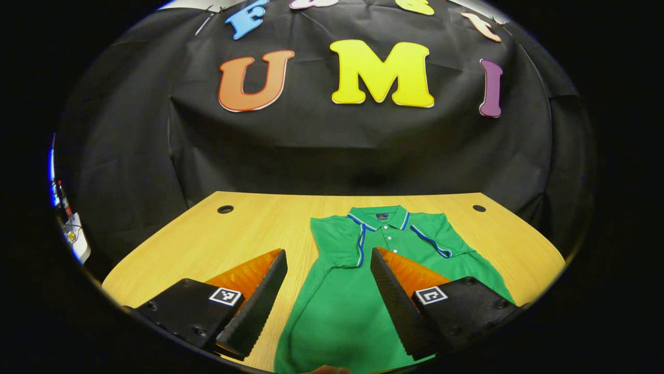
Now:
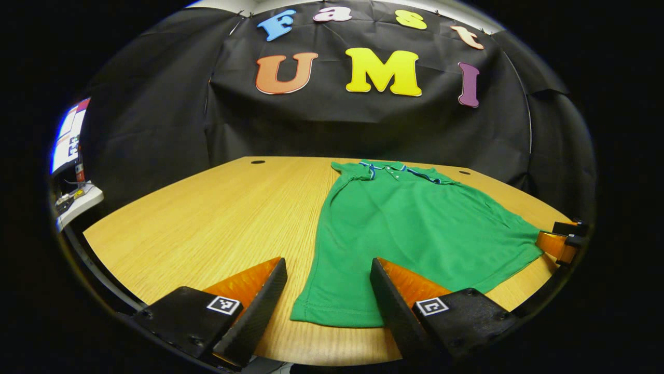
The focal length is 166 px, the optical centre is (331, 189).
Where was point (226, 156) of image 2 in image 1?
[201, 188]
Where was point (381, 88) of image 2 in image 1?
[379, 97]
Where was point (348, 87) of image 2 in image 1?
[335, 97]
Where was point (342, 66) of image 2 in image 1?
[326, 67]
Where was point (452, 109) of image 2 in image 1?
[470, 122]
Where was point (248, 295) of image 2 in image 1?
on the gripper
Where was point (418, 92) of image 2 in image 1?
[429, 102]
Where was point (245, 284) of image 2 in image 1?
on the gripper
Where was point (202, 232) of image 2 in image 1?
out of view
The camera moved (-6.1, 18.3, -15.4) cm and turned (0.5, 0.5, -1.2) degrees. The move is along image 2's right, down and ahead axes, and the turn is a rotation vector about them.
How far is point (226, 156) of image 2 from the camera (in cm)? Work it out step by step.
Same point in image 1: (201, 188)
Lens distortion: too large to triangulate
Depth ≈ 73.8 cm
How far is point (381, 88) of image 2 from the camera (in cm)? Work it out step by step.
Same point in image 1: (379, 97)
Lens distortion: too large to triangulate
Depth ≈ 58.0 cm
